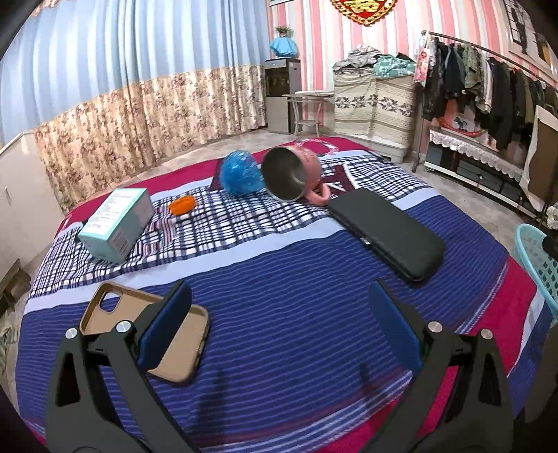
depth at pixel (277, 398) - 11 centimeters
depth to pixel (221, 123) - 239 centimeters
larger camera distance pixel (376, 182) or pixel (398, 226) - pixel (376, 182)
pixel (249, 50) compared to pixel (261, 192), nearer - pixel (261, 192)
